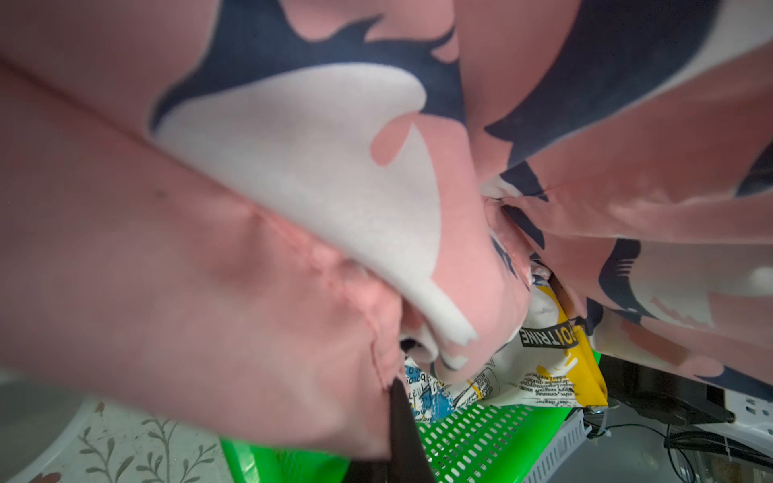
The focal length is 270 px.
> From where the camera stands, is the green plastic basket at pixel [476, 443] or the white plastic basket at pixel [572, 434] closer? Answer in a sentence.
The green plastic basket is closer to the camera.
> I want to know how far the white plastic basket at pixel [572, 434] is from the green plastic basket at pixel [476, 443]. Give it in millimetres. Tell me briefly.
Approximately 309mm.
